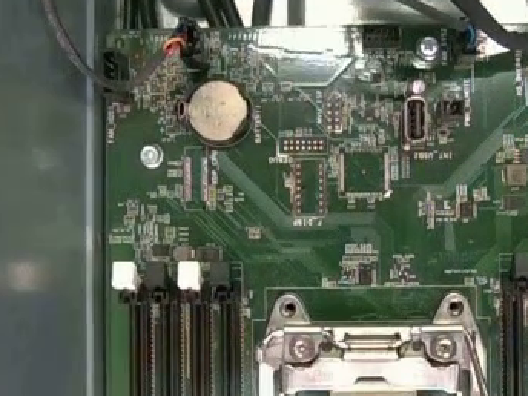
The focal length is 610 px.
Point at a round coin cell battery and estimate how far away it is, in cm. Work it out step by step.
Location: (215, 112)
Opposite edges: (195, 88), (243, 136)
Size in the image = sqrt((243 - 195)**2 + (136 - 88)**2) = 68 px
Actual size ~ 2.3 cm
Distance = focal length * actual size / size in the image = 610 * 2.3 / 68 = 20.6 cm
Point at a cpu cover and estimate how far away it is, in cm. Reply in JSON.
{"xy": [367, 350], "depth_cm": 19.9}
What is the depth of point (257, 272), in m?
0.206
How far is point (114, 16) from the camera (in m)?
0.215
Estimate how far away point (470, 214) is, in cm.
20.4
